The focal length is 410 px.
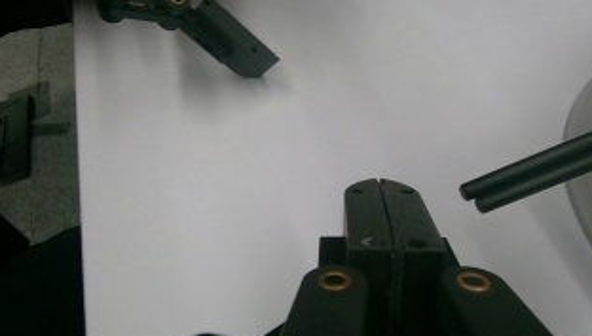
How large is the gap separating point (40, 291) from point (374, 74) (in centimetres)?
24.0

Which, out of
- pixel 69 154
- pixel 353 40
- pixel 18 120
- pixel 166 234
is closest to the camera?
pixel 166 234

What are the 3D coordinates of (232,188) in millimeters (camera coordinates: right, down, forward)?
(-26, 9, 178)

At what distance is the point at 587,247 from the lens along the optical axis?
136mm

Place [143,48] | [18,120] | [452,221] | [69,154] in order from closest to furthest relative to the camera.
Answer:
[452,221] < [143,48] < [69,154] < [18,120]

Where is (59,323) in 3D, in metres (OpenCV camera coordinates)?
(-0.140, 0.093, 0.256)

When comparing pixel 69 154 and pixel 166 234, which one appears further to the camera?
pixel 69 154

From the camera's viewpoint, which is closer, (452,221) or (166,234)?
(452,221)

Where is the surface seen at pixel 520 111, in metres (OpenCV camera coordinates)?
(0.098, -0.025, 0.172)

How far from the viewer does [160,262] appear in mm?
165

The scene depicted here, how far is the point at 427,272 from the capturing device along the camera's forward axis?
7.1 centimetres

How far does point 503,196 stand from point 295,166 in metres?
0.096

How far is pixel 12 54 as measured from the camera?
133.9 cm

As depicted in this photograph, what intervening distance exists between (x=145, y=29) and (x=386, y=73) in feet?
0.468

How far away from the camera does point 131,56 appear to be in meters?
0.237

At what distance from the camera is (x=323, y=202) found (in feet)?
0.545

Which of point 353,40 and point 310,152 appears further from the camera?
point 353,40

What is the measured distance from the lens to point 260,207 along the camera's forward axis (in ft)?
0.559

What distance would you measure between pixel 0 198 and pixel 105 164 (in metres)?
1.040

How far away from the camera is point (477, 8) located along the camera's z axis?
210mm

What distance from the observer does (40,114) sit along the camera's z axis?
117.0 cm

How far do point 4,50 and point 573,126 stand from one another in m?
1.591

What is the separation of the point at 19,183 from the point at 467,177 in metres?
1.153
